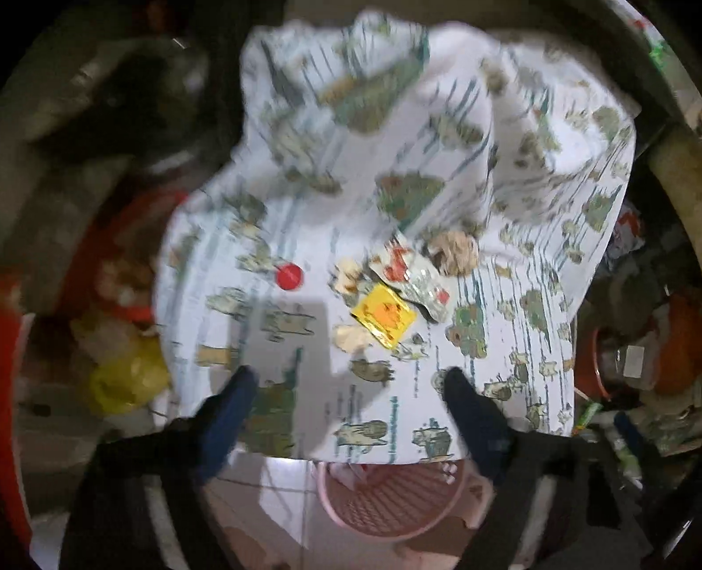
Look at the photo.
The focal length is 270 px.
**Question:** Who's closer to the camera, pixel (209, 362) or pixel (454, 273)?
**Answer:** Pixel (209, 362), it seems.

**Question:** What is the true 3D distance from pixel (223, 187) to pixel (209, 362)? [cm]
**Answer:** The distance is about 16.7cm.

**Question:** What's the length of the vector from pixel (505, 282) to pixel (430, 359)? [cm]
**Answer:** I get 19.4cm.

**Question:** How far is pixel (505, 282) from me, looking through this camera? [cm]
**Answer:** The depth is 37.2cm.

**Question:** Could you estimate how far pixel (223, 187) is from the camera? [cm]
**Answer:** About 22.3cm.

**Question:** Estimate the distance from the camera to pixel (526, 487). [cm]
**Answer:** Its depth is about 4.5cm.

**Question:** From the camera, how far is pixel (165, 211)? [cm]
**Answer:** Estimated at 33.5cm.

